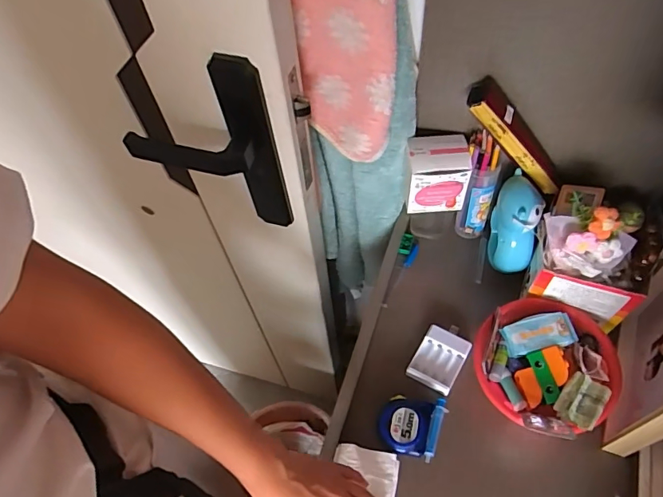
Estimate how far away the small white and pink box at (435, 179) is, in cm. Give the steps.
Edges: (440, 135), (440, 212)
True size ≈ 10.6 cm
Apparent size = 212 - 135 = 77 px
Focal length ≈ 460 px
Depth = focal length × true size / apparent size = 460 × 10.6 / 77 = 63.3 cm
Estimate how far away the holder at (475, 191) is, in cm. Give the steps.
Edges: (489, 134), (468, 238)
True size ≈ 15.4 cm
Apparent size = √((489 - 468)² + (238 - 134)²) = 106 px
Depth = focal length × true size / apparent size = 460 × 15.4 / 106 = 66.8 cm
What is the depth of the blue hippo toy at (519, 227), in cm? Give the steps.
Edges: (520, 169), (494, 270)
True size ≈ 14.6 cm
Apparent size = √((520 - 494)² + (270 - 169)²) = 104 px
Depth = focal length × true size / apparent size = 460 × 14.6 / 104 = 64.6 cm
